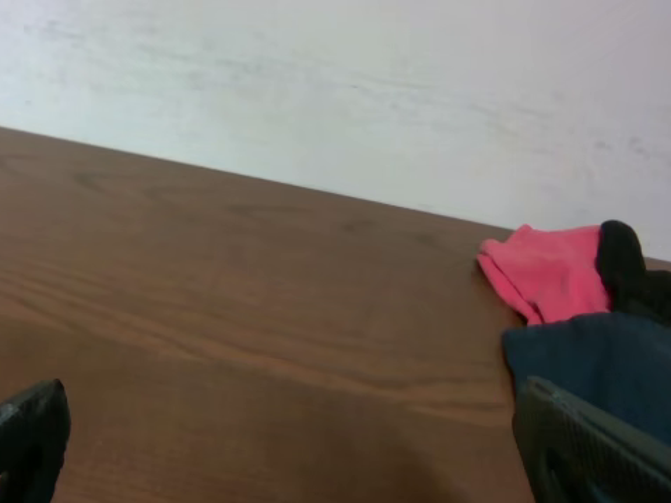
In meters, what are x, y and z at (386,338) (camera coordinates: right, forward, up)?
(0.041, 0.387, -0.073)

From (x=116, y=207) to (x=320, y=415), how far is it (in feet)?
1.074

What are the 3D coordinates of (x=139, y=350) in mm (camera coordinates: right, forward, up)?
(-142, 314, -71)

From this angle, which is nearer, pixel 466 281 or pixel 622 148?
pixel 466 281

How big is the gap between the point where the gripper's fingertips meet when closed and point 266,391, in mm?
227

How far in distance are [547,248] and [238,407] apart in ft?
1.203

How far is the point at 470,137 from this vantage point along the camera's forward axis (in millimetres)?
578

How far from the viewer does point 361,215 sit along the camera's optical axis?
57.7cm

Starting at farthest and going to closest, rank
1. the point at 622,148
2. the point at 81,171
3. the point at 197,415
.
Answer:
the point at 622,148 > the point at 81,171 > the point at 197,415

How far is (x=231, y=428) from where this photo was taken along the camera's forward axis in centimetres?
27.8

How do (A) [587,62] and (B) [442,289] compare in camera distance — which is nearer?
(B) [442,289]

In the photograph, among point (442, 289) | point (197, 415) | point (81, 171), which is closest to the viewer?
point (197, 415)

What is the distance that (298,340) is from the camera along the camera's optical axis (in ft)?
1.185

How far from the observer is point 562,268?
45.8cm

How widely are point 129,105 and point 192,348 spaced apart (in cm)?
39.5

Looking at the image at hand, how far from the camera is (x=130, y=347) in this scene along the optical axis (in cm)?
31.4

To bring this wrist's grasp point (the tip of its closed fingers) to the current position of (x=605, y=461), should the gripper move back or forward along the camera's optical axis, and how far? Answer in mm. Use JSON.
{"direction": "back", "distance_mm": 22}

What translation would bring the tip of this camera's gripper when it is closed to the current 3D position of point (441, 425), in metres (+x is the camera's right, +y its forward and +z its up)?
(0.082, 0.226, -0.085)

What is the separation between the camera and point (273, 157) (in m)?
0.595

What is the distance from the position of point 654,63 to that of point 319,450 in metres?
0.553

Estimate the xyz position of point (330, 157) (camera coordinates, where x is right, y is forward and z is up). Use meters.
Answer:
(-0.008, 0.591, 0.122)

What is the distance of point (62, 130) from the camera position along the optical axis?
593mm

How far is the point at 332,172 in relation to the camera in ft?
1.974

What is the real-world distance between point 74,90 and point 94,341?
1.356 feet

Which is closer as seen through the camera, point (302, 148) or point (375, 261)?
point (375, 261)

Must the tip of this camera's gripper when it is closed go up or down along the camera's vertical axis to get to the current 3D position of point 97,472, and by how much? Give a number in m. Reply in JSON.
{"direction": "down", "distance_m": 0.087}

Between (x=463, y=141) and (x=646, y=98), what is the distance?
202mm
